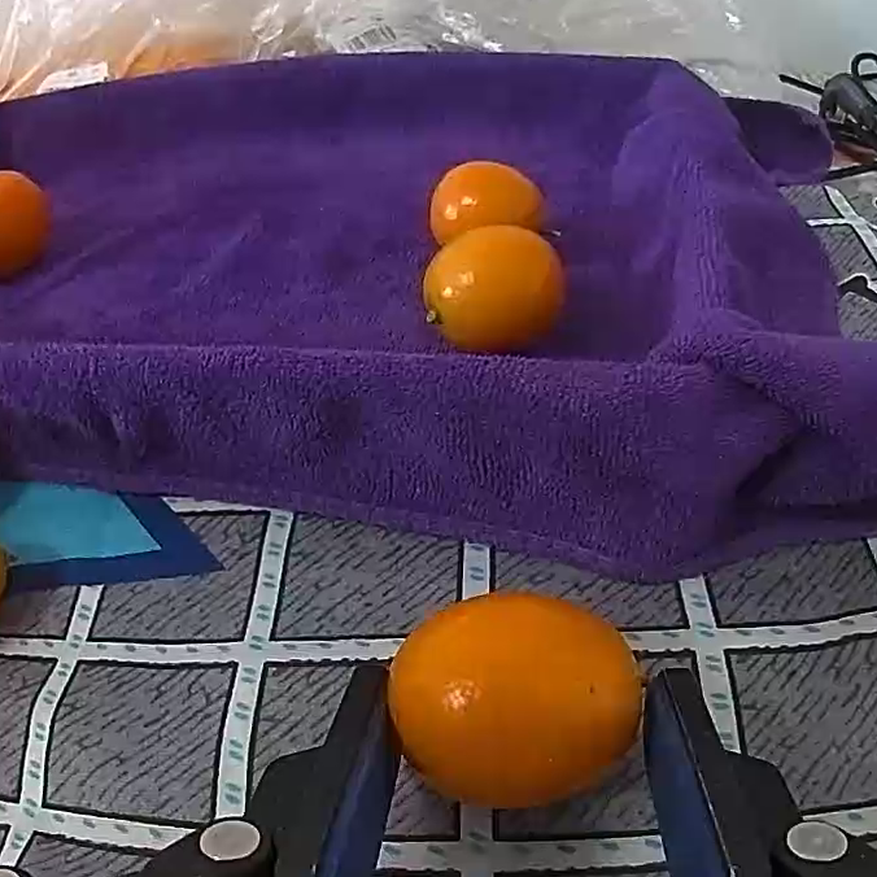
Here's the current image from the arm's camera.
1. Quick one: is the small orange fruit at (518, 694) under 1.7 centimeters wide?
No
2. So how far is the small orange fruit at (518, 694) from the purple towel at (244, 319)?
15.6 centimeters
